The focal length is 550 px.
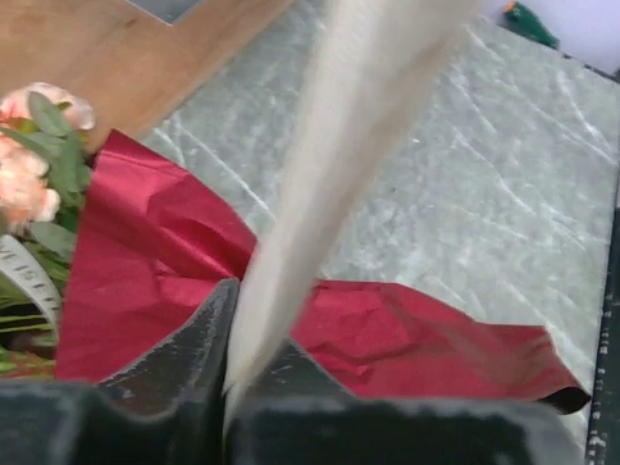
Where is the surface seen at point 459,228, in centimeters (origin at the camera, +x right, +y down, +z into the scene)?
(13.6, -0.4, 52.1)

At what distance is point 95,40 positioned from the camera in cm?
50.7

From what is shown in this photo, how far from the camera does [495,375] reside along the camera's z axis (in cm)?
36.4

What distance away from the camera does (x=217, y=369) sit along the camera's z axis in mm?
86

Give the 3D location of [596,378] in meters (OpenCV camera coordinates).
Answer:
(0.236, 0.121, 0.478)

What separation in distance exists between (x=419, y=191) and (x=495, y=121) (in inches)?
5.98

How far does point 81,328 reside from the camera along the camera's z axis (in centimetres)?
29.0

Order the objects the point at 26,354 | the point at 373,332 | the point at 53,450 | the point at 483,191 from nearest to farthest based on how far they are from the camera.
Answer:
1. the point at 53,450
2. the point at 26,354
3. the point at 373,332
4. the point at 483,191

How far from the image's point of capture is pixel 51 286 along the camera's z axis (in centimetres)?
32.1

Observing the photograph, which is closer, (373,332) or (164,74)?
(373,332)

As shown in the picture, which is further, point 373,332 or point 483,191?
point 483,191

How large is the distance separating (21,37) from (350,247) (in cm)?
35.6

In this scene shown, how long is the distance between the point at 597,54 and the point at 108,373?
0.753 meters

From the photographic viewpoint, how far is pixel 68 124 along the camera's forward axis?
0.410 m

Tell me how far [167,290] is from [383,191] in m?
0.252

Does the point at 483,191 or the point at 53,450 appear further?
the point at 483,191

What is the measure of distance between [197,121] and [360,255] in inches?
7.60

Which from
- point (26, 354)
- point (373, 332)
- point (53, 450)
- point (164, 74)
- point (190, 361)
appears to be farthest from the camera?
point (164, 74)

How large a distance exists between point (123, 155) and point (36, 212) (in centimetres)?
7.4

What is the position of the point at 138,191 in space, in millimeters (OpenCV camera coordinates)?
(-124, -30, 391)

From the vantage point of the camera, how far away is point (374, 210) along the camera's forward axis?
1.660 feet

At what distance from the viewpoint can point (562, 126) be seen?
0.642 metres

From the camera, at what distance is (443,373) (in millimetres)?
351
